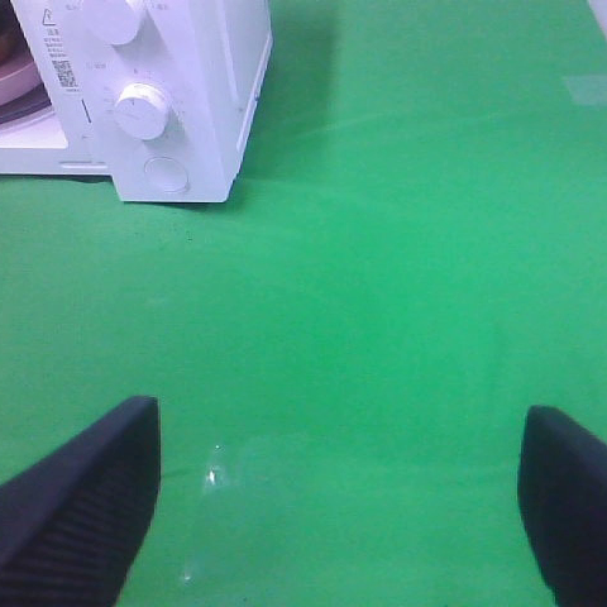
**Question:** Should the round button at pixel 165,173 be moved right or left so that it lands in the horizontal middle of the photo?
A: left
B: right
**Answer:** B

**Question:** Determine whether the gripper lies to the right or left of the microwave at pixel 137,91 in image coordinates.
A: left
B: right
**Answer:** B

